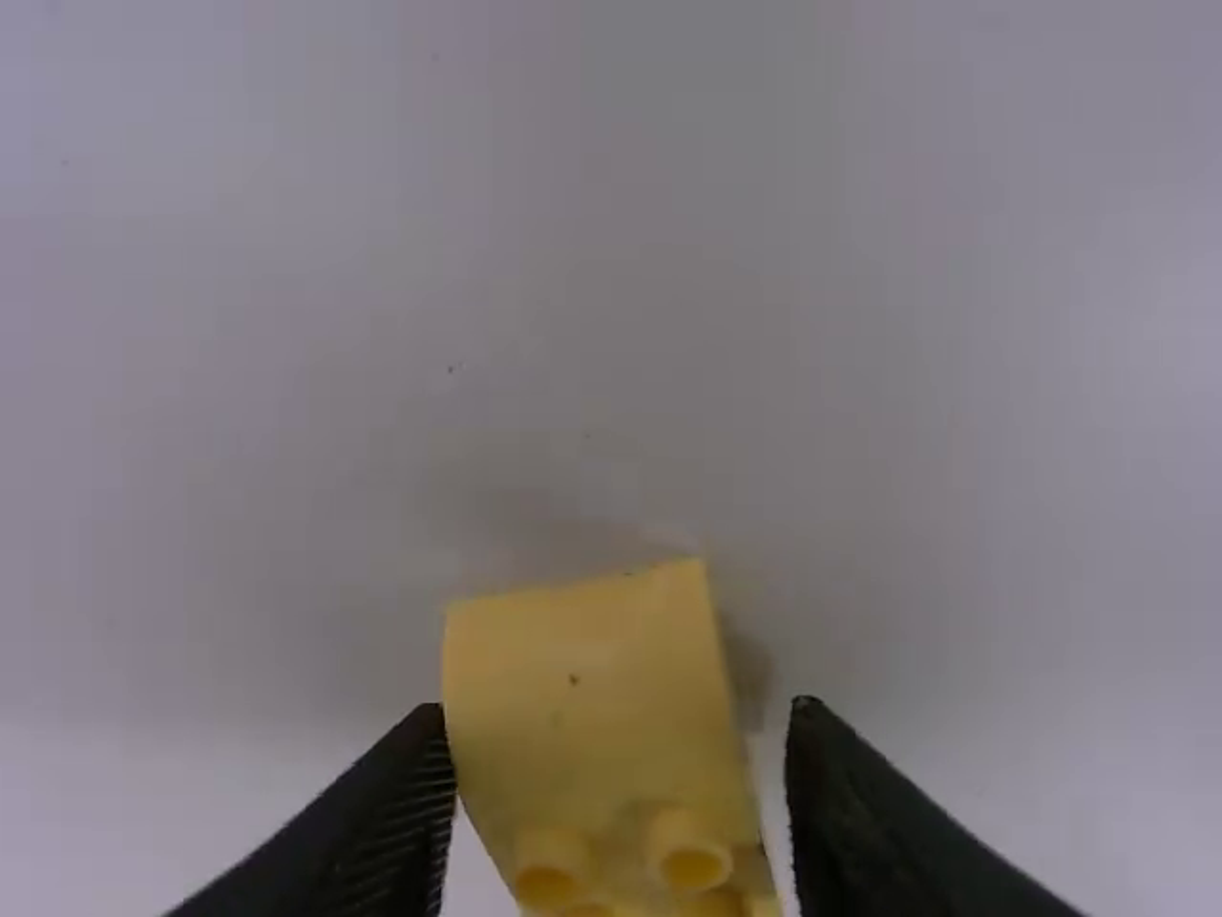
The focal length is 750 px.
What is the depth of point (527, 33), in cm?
6.5
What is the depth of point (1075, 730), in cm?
10.1
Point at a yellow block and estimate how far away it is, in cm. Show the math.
Position in the image: (596, 744)
Edge pixels: (461, 791), (738, 733)
Size in the image = √((738 − 461)² + (791 − 733)²) = 283 px
True size ≈ 3.1 cm
Distance = focal length × true size / size in the image = 750 × 3.1 / 283 = 8.2 cm
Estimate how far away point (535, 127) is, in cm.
6.9
